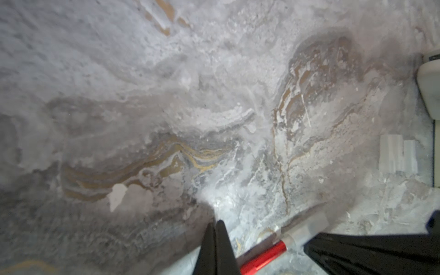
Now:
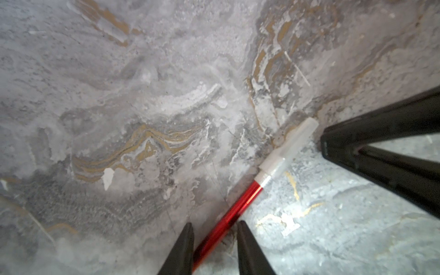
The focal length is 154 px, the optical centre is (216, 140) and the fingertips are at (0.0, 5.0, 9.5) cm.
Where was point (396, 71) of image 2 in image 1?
[350, 128]
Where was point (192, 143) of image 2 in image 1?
[220, 163]
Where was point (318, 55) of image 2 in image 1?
[319, 104]
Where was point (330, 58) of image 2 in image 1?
[324, 109]
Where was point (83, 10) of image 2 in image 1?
out of view
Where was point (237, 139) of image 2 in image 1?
[257, 163]
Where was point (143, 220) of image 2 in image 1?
[156, 243]
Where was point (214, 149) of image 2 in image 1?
[238, 170]
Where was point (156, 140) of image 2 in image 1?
[185, 155]
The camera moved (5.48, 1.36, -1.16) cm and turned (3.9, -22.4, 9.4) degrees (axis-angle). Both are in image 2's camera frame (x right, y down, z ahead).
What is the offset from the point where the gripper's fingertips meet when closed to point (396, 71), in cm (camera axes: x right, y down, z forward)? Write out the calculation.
In image 1: (350, 128)
Lens distortion: small
Without the rotation = (350, 128) rotated by (-3.9, 22.4, -9.4) degrees = (513, 91)
Disparity in x = 513 - 396 = 117 px
Pixels from centre = 513 - 216 = 297 px
Depth = (focal length * move right - pixels from centre * move ahead) / disparity = (154 * 5.48 - 297 * (-1.16)) / 117 = (843.92 - (-344.52)) / 117 = 1188.44 / 117 = 10.2 cm
Right of the camera ≈ 11.9 cm
Down from the camera ≈ -4.3 cm
Offset = (right, down, depth) - fingertips = (11.9, -4.3, 10.2) - (0.0, 5.0, 9.5) = (11.9, -9.3, 0.7) cm
Between the fingers? no
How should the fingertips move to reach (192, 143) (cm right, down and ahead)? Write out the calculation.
In image 1: (220, 163)
Lens distortion: small
Without the rotation = (220, 163) rotated by (-3.9, 22.4, -9.4) degrees = (290, 170)
Disparity in x = 290 - 192 = 98 px
Pixels from centre = 290 - 216 = 74 px
Depth = (focal length * move right - pixels from centre * move ahead) / disparity = (154 * 5.48 - 74 * (-1.16)) / 98 = (843.92 - (-85.84)) / 98 = 929.76 / 98 = 9.5 cm
Right of the camera = (x - centre x) * depth / focal length = (192 - 216) * 9.5 / 154 = -1.5 cm
Down from the camera = (y - centre y) * depth / focal length = (143 - 140) * 9.5 / 154 = 0.2 cm
Offset = (right, down, depth) - fingertips = (-1.5, 0.2, 9.5) - (0.0, 5.0, 9.5) = (-1.5, -4.8, 0.0) cm
Between the fingers? no
